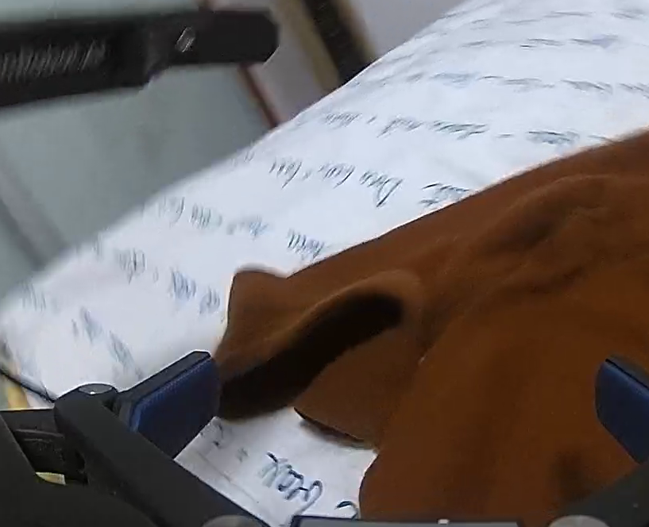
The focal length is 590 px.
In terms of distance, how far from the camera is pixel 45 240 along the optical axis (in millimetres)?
773

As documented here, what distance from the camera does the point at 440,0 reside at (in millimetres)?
1221

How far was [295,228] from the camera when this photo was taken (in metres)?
0.405

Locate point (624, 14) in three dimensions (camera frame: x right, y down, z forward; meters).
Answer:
(0.257, -0.216, 0.433)

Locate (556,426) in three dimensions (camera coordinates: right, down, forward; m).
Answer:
(0.080, 0.059, 0.193)

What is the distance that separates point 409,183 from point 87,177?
661 mm

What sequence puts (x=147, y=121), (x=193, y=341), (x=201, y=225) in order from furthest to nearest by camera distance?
1. (x=147, y=121)
2. (x=201, y=225)
3. (x=193, y=341)

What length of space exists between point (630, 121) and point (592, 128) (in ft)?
0.082

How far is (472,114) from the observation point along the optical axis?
41.2cm

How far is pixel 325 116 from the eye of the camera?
1.680 ft

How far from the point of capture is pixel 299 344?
0.922 feet

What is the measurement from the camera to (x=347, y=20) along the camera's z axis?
1.079 m

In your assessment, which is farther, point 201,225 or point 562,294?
point 201,225

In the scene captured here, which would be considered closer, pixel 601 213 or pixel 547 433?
pixel 547 433

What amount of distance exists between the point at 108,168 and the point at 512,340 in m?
0.843

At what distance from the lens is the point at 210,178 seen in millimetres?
508

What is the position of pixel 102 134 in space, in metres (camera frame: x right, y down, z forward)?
(-0.377, -0.208, 0.929)

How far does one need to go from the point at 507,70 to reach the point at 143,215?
33.2cm

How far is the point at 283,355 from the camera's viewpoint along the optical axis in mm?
284

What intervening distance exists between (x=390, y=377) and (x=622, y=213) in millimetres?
129

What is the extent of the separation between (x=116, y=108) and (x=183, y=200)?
58.3cm

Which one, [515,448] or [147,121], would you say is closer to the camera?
[515,448]

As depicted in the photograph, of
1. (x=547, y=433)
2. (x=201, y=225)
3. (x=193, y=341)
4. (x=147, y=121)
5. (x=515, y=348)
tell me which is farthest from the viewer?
(x=147, y=121)
